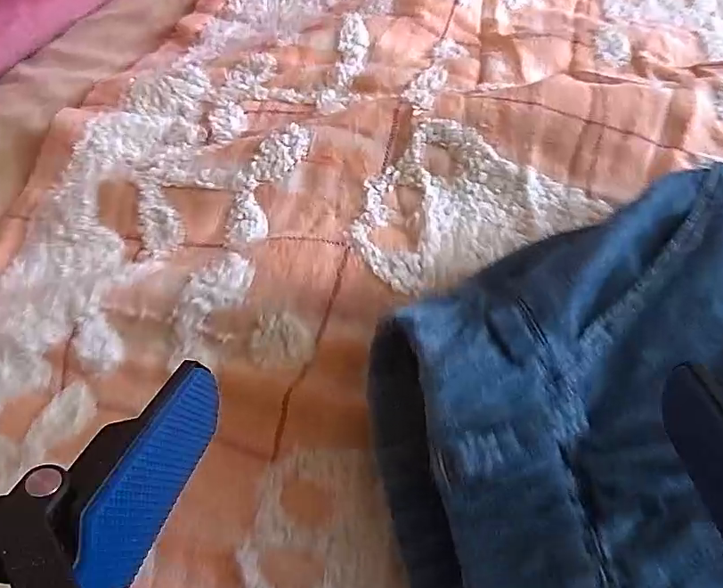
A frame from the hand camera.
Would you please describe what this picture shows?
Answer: A gripper with blue pads reaches towards a blue denim-like garment lying on a peach bedspread with raised white tufted patterns and thin dark lines.
Compute the depth difference, the peach bedspread at pixel (347, 78) minus the point at (602, 484). Use meters. Tell me briefly.
Answer: Just about 0.088 metres.
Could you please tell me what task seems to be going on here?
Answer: The gripper seems to be about to pick up or handle a piece of clothing.
Could you tell me how far apart the peach bedspread at pixel (347, 78) and the point at (351, 216) really are? Use meters. Tell me briefly.
Answer: Around 0.069 metres.
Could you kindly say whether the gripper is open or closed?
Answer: The gripper is open, with its two fingers well apart.
